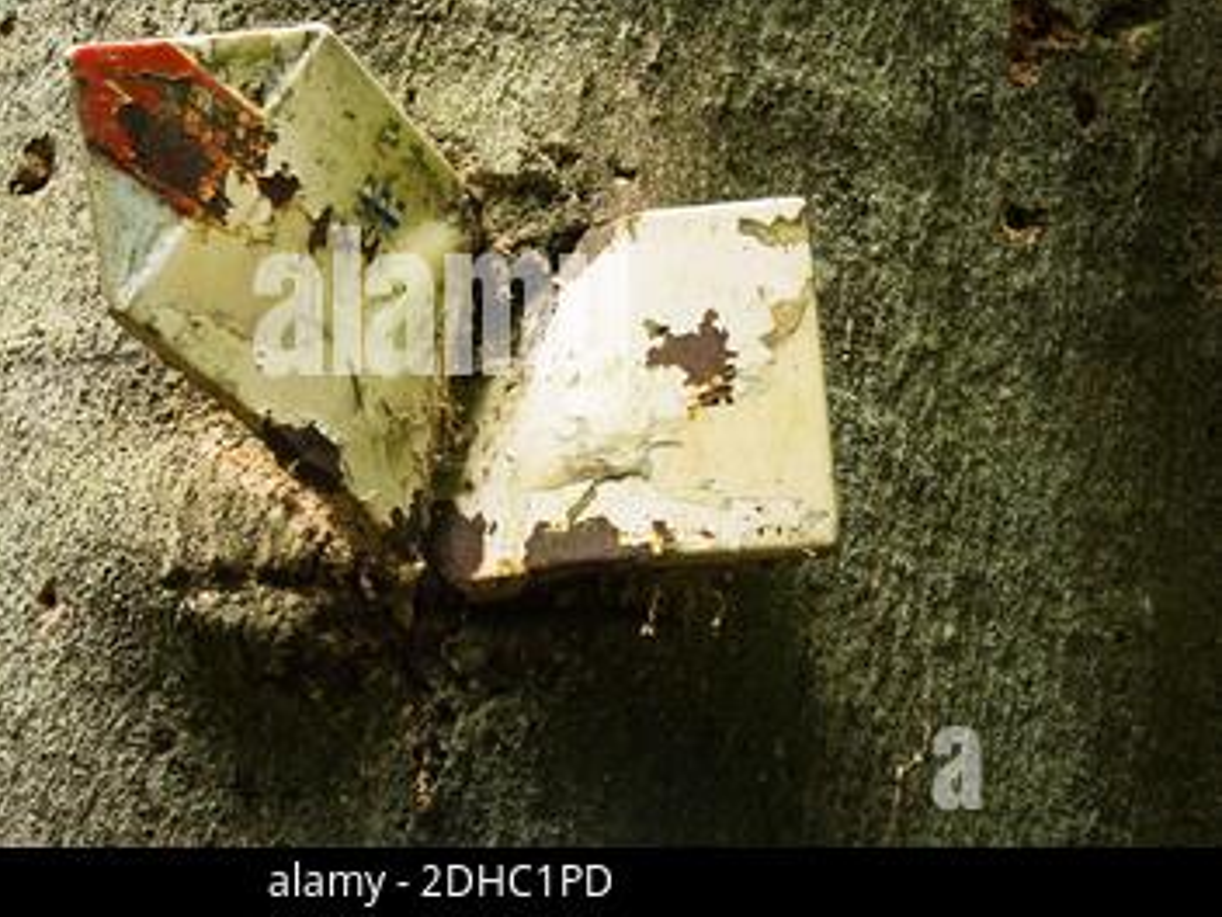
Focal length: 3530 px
A ruler laid along the trail blaze marker seen at (591, 366) would read about 16.8 centimetres.
Measured from the camera, the bent metal plate seen at (262, 217) is 69.9 centimetres away.
The real width of the bent metal plate seen at (262, 217) is roughly 7.2 centimetres.
